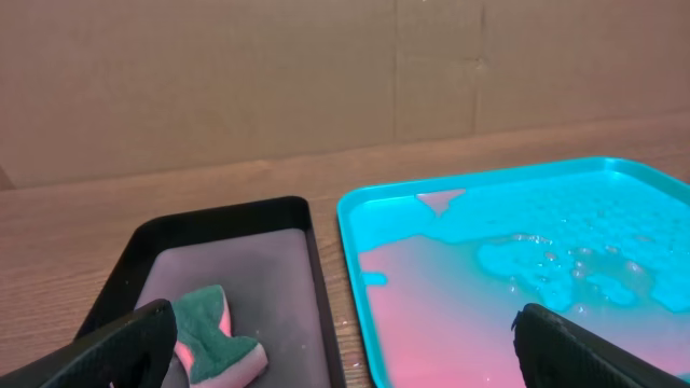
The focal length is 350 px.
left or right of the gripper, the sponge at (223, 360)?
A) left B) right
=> A)
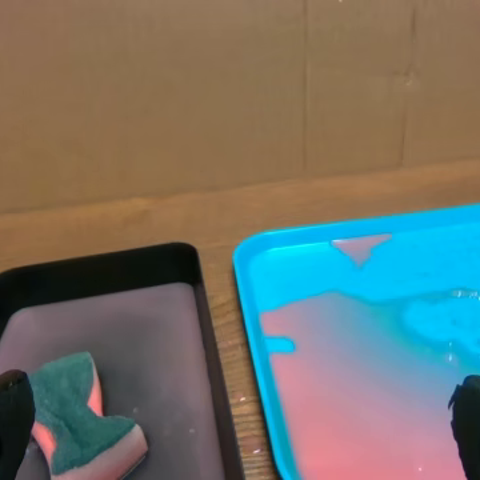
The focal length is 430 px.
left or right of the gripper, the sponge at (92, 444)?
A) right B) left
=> B)
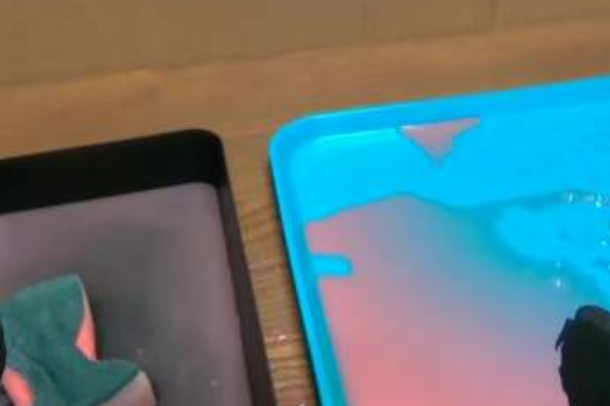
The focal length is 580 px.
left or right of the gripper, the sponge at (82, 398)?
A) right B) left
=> B)
